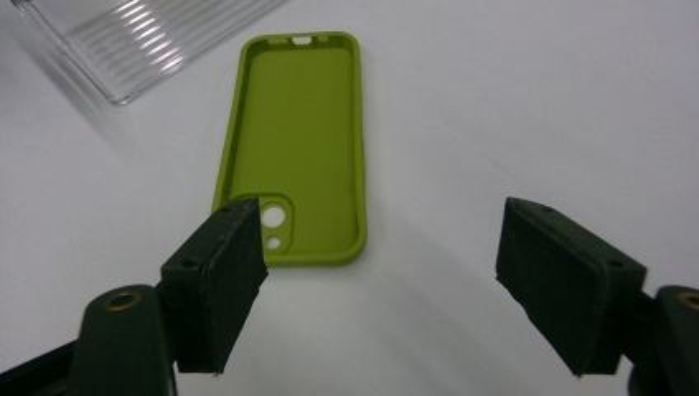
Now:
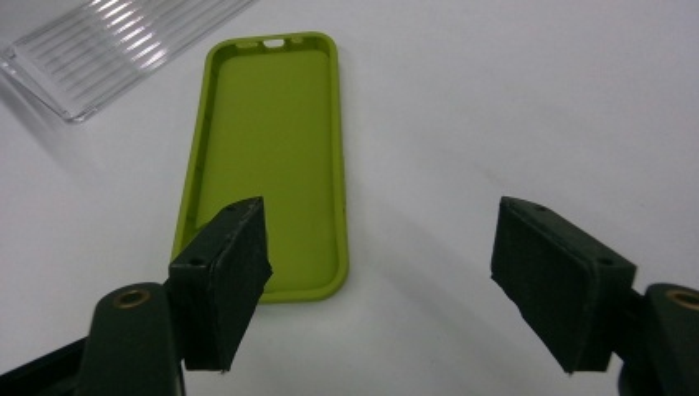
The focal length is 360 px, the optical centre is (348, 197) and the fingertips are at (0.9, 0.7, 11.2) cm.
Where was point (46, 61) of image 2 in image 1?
[95, 50]
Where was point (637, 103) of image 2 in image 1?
[635, 104]
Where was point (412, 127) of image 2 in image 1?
[426, 122]
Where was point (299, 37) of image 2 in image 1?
[325, 35]
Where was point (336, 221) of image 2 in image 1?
[357, 197]
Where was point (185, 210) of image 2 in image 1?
[221, 184]
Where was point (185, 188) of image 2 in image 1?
[221, 166]
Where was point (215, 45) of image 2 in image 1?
[249, 40]
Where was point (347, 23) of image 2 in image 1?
[368, 23]
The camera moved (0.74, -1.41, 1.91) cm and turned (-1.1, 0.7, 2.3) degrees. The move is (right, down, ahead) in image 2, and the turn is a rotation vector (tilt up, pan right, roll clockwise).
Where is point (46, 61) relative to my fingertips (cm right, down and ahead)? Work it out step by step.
Match in image 1: (95, 50)
Lens distortion: small
Corrected for the turn = (95, 50) rotated by (1.1, -0.7, -2.3) degrees = (80, 51)
Shift in x = 80 - 46 = 34 px
Pixels from centre = 80 - 348 = -268 px
Depth = (focal length × move right - pixels from centre × move ahead) / shift = (360 × 0.74 - (-268) × 1.91) / 34 = (266.4 - (-511.88)) / 34 = 778.28 / 34 = 22.9 cm
Right of the camera ≈ -19.4 cm
Down from the camera ≈ -8.7 cm
Offset = (right, down, depth) - fingertips = (-19.4, -8.7, 22.9) - (0.9, 0.7, 11.2) = (-20.3, -9.4, 11.7) cm
Between the fingers? no
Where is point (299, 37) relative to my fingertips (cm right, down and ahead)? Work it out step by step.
Match in image 1: (325, 35)
Lens distortion: small
Corrected for the turn = (325, 35) rotated by (1.1, -0.7, -2.3) degrees = (314, 28)
Shift in x = 314 - 299 = 15 px
Pixels from centre = 314 - 348 = -34 px
Depth = (focal length × move right - pixels from centre × move ahead) / shift = (360 × 0.74 - (-34) × 1.91) / 15 = (266.4 - (-64.94)) / 15 = 331.34 / 15 = 22.1 cm
Right of the camera = (x - centre x) × depth / focal length = (299 - 348) × 22.1 / 360 = -3.0 cm
Down from the camera = (y - centre y) × depth / focal length = (37 - 197) × 22.1 / 360 = -9.8 cm
Offset = (right, down, depth) - fingertips = (-3.0, -9.8, 22.1) - (0.9, 0.7, 11.2) = (-3.9, -10.5, 10.9) cm
Between the fingers? no
